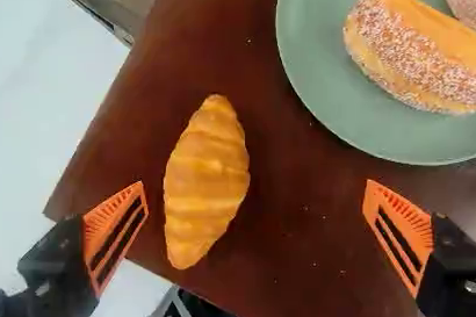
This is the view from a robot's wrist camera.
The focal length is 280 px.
Q1. From the camera's view, to catch the golden croissant @ (206, 179) before it topples sideways into the sugared roll @ (431, 62), put the support on its left or right side? Format: JSON
A1. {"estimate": "right"}

Q2. If the golden croissant @ (206, 179) and the sugared roll @ (431, 62) swapped places, would the golden croissant @ (206, 179) end up farther left in the picture? Format: JSON
A2. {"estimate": "no"}

